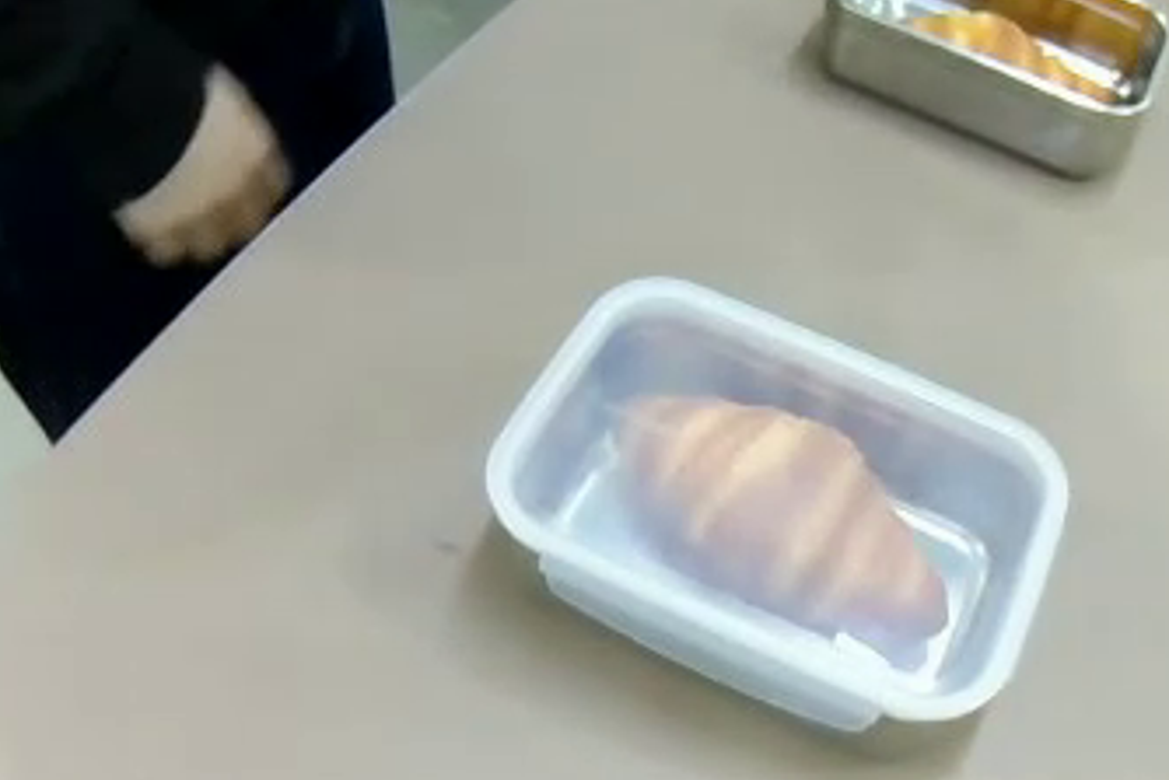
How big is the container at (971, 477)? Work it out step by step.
True span ~ 19.6 cm
Edge pixels: (524, 403), (1029, 619)
Span in the image = sqrt((1029 - 524)**2 + (619 - 403)**2) = 549 px
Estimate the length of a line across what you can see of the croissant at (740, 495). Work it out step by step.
True span ~ 13.2 cm
Edge pixels: (622, 448), (937, 574)
Span in the image = sqrt((937 - 622)**2 + (574 - 448)**2) = 339 px
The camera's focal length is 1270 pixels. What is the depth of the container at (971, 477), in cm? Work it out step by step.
Distance from the camera = focal length * true span / span in the image = 1270 * 19.6 / 549 = 45.3 cm
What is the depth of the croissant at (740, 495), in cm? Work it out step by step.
Distance from the camera = focal length * true span / span in the image = 1270 * 13.2 / 339 = 49.5 cm
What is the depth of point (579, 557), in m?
0.425
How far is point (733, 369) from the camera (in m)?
0.495
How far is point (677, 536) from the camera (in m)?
0.482
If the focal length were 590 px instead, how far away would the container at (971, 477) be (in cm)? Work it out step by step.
Distance from the camera = focal length * true span / span in the image = 590 * 19.6 / 549 = 21.1 cm
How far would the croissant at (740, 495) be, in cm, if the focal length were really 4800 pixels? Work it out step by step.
Distance from the camera = focal length * true span / span in the image = 4800 * 13.2 / 339 = 186.9 cm
